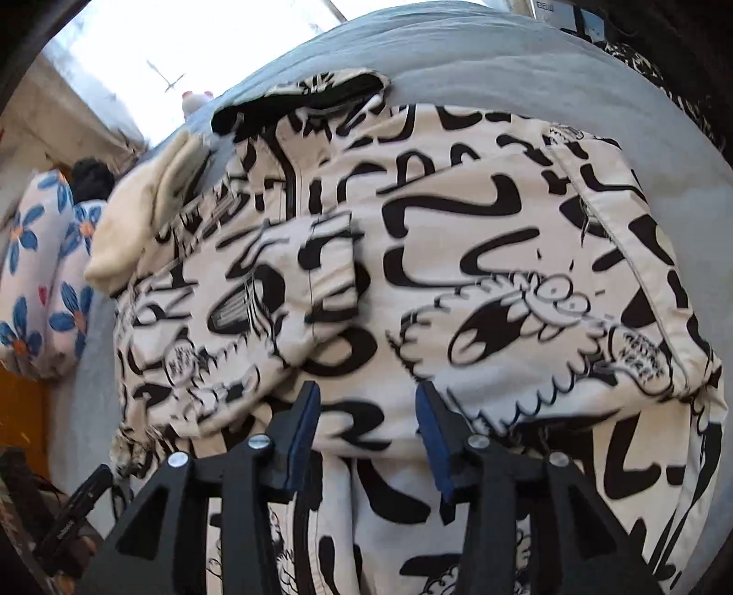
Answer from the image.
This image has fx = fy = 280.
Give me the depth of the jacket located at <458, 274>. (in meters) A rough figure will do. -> Close to 0.16 meters.
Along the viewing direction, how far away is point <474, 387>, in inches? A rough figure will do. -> Depth: 5 inches.
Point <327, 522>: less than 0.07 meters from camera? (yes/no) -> No.
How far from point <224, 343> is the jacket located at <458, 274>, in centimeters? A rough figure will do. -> I get 18 centimeters.
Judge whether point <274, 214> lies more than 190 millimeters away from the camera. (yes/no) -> Yes.
